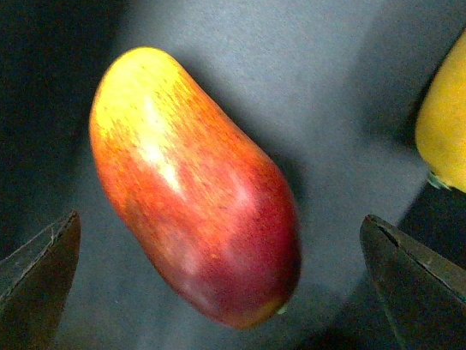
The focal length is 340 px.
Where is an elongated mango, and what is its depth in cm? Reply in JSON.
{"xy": [204, 200], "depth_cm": 11.3}
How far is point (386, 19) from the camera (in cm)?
13.6
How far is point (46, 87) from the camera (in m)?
0.183
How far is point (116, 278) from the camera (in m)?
0.190
